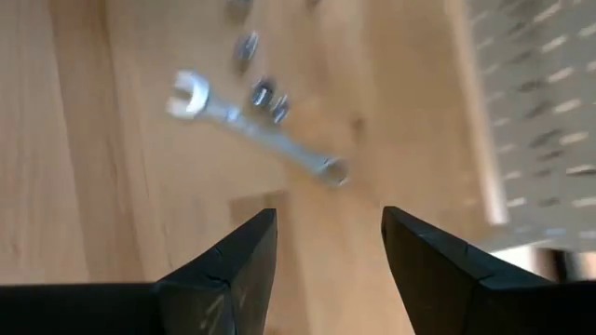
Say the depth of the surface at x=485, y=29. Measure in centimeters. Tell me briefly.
Its depth is about 27.3cm.
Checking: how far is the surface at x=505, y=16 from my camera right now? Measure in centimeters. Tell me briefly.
Around 25.6cm.
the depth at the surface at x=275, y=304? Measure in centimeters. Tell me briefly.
Roughly 21.4cm.
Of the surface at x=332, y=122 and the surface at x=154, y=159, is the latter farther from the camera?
No
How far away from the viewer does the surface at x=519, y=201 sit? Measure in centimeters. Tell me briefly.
Estimated at 27.0cm.
